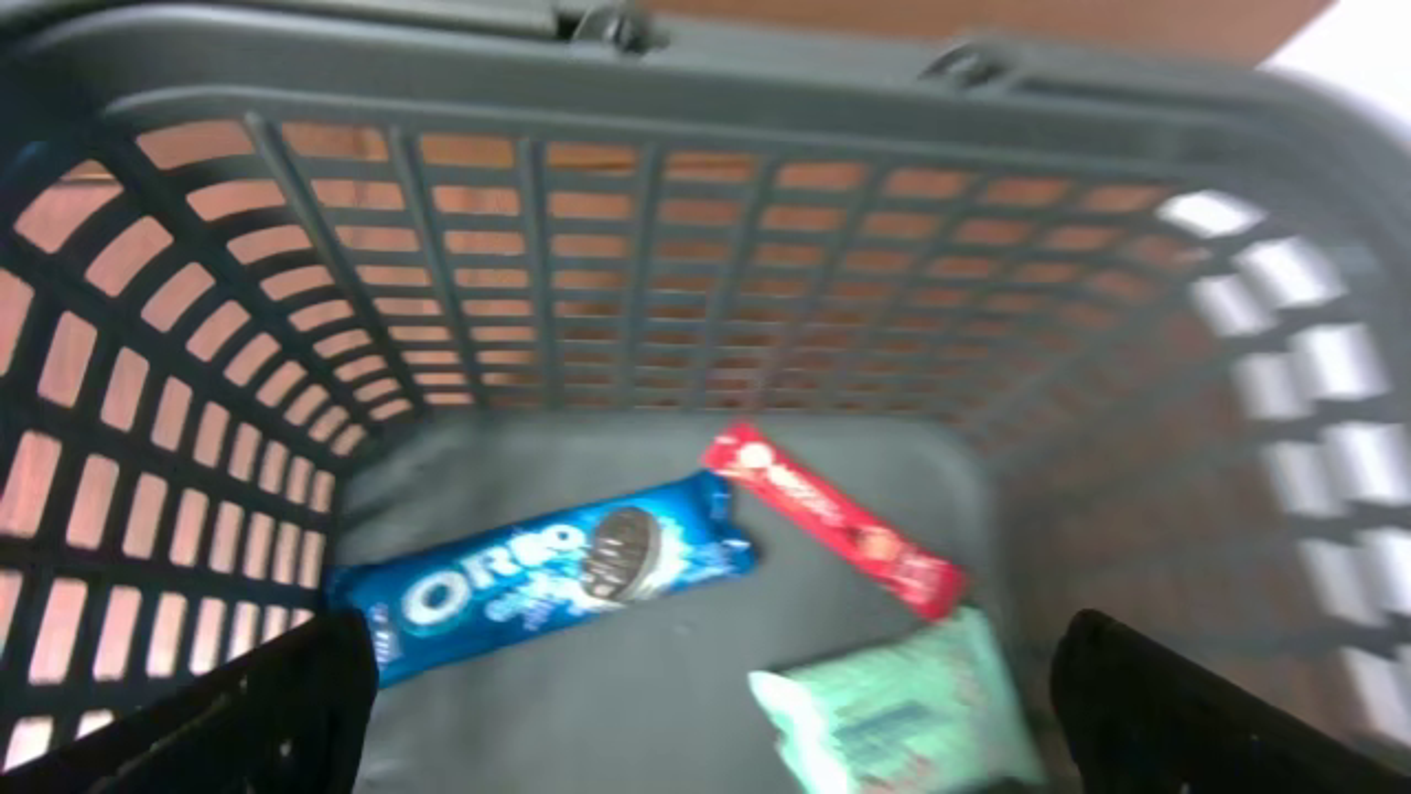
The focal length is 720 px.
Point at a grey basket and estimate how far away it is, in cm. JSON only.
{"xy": [375, 217], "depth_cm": 23.6}
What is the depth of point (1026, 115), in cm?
21.1
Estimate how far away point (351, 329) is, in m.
0.295
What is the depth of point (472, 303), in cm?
28.8
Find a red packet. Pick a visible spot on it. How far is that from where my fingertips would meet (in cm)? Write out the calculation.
Where the fingertips would meet: at (702, 651), depth ≈ 9.5 cm
Red packet: at (918, 576), depth ≈ 39.5 cm
Forward = object depth − fingertip depth = 39.5 − 9.5 = 30.0 cm
Right of the fingertips ≈ 11.6 cm
Down from the fingertips ≈ 6.5 cm
Total distance = √(forward² + right² + down²) = √(30.0² + 11.6² + 6.5²) = 32.8 cm
